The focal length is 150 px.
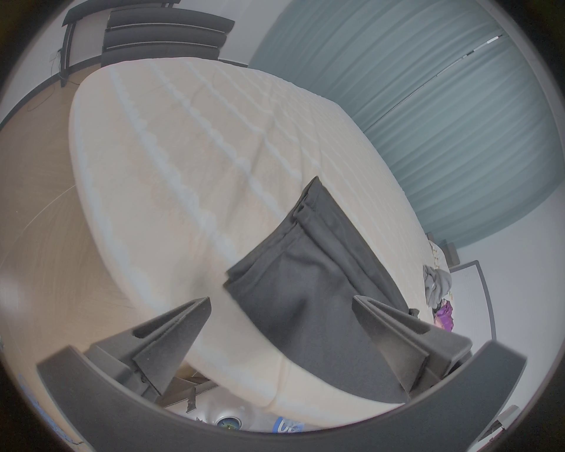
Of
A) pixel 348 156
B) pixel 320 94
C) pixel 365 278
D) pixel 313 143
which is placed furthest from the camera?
pixel 320 94

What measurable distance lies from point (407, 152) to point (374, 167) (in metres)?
1.00

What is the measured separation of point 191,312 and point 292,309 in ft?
0.31

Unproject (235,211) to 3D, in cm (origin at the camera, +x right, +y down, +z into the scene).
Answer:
(-4.6, -1.4, 14.9)

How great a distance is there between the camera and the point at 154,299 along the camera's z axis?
0.282 feet

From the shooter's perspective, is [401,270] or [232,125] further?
[401,270]

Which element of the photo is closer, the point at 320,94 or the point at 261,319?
the point at 261,319

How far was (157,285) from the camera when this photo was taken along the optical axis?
0.09 meters

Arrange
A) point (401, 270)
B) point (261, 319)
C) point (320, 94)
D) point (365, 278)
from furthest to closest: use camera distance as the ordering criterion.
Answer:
point (320, 94), point (401, 270), point (365, 278), point (261, 319)

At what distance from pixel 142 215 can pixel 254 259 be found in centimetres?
10.7

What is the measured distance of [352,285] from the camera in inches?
8.14

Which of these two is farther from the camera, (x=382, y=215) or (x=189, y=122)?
(x=382, y=215)

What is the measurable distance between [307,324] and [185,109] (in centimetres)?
30.6

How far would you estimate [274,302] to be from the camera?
13.2 centimetres

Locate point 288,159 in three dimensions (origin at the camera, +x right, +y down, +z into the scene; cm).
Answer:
(1.1, -10.7, 23.4)

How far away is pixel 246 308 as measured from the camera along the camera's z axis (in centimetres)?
11.9

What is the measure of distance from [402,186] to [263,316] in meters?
1.77

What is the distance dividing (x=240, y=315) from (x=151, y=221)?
10.7cm

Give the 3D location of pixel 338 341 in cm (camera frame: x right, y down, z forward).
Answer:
(6.9, 13.9, 15.0)

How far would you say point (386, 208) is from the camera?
1.535 ft

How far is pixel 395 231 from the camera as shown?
0.44 metres

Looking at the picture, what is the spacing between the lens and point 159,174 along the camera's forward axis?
11.5cm

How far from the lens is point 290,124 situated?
0.30 m
